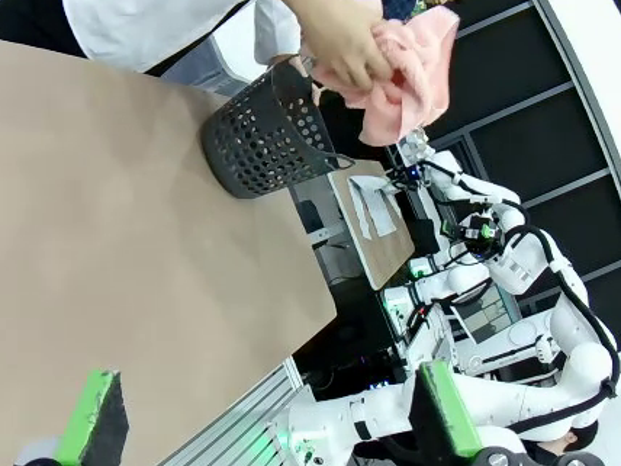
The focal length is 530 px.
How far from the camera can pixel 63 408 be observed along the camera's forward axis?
1.623ft

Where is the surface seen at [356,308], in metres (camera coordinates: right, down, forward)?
(0.197, 0.321, 2.227)

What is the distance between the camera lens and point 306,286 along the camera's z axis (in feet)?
3.947

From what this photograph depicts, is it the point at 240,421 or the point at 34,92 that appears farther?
the point at 240,421

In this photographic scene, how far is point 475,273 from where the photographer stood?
2127 mm

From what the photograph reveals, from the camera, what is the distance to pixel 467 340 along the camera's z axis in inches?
130.25

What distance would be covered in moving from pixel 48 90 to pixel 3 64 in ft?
0.267

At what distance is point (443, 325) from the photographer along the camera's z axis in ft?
9.562

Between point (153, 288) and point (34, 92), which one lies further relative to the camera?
point (153, 288)

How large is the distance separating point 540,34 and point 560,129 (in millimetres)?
847

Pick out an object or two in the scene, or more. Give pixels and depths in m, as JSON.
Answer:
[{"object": "basket", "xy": [267, 145], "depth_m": 0.940}]

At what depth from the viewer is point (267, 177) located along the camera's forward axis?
1001 mm

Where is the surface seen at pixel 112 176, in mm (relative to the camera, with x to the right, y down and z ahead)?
(-284, -82, 718)

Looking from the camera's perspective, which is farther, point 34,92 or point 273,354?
point 273,354

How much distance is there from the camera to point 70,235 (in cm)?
60.0

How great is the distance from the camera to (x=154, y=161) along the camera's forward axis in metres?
0.830

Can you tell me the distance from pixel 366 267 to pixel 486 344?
155.0 cm

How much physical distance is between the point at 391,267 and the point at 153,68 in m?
1.691
